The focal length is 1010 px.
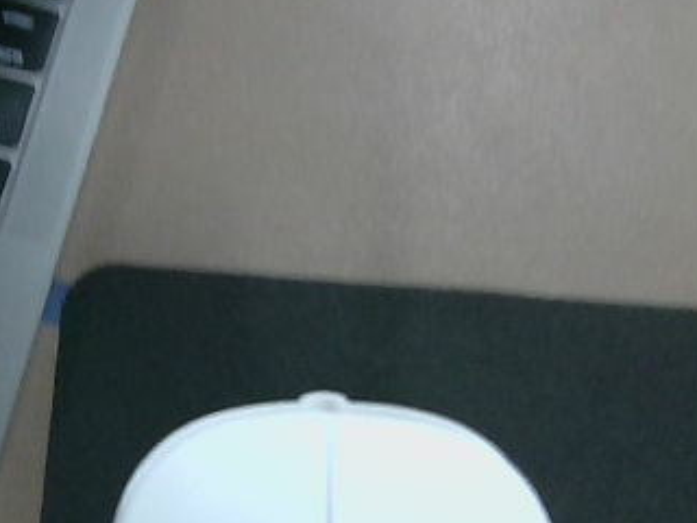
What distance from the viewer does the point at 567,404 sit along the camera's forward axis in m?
0.231

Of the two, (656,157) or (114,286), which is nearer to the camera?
(114,286)

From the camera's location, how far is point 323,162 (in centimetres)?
23.5

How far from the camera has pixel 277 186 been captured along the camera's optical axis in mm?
231

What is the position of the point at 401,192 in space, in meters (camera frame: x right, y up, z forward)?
(0.012, 0.016, 0.237)

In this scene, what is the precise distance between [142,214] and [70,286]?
0.075 ft

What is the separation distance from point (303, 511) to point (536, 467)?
10.6 cm

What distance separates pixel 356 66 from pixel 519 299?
67 millimetres

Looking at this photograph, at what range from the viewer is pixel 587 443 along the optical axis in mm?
229

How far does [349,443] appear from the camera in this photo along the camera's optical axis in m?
0.135

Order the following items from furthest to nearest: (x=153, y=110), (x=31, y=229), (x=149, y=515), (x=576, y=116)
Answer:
1. (x=576, y=116)
2. (x=153, y=110)
3. (x=31, y=229)
4. (x=149, y=515)

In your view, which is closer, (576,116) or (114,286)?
(114,286)

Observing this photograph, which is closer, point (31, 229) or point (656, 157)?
point (31, 229)

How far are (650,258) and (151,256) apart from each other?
11.6 centimetres

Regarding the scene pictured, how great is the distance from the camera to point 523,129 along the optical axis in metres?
0.247

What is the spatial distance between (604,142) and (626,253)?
0.091ft

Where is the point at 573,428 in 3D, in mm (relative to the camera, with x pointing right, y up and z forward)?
(49, -37, 229)

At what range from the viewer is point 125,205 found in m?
0.223

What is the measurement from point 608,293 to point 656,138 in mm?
42

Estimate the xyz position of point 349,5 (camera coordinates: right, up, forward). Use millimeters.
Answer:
(0, 62, 247)

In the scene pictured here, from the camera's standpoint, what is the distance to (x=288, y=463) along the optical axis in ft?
0.439

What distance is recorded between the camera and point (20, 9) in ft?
0.729

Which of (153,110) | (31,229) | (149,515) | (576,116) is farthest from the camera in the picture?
(576,116)
